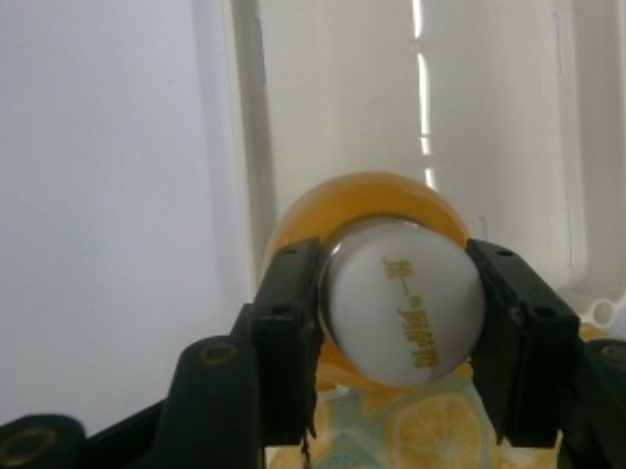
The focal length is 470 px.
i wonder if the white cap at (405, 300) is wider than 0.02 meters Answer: Yep
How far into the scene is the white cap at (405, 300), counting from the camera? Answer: 3.6 inches
